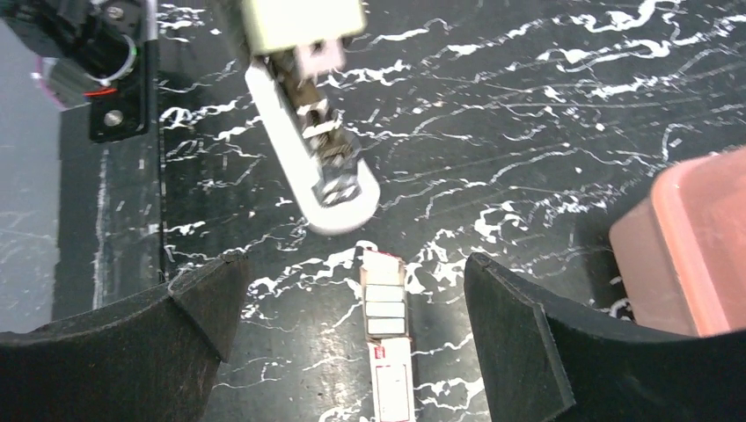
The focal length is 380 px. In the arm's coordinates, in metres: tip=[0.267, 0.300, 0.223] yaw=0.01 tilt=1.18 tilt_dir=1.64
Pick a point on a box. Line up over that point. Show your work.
Box: pixel (382, 270)
Spot straight below the gripper: (396, 301)
Error right in the picture: about -0.011 m
Error up in the picture: about 0.028 m
Picture right, in the arm's axes = (cos(yaw), sin(yaw)) = (cos(0.01), sin(0.01)) = (1.000, 0.010)
Picture up, in the arm's axes = (-sin(yaw), cos(yaw)) = (-0.010, 1.000)
Move = error right * picture right + error up * picture up = -0.011 * (1.000, 0.010) + 0.028 * (-0.010, 1.000) = (-0.011, 0.028) m
New position = tip + move = (0.267, 0.300) + (-0.011, 0.028) = (0.256, 0.328) m
Distance to move = sqrt((-0.011)^2 + 0.028^2) = 0.030 m
Already lined up (within 0.02 m)? 0.030 >= 0.02, so no
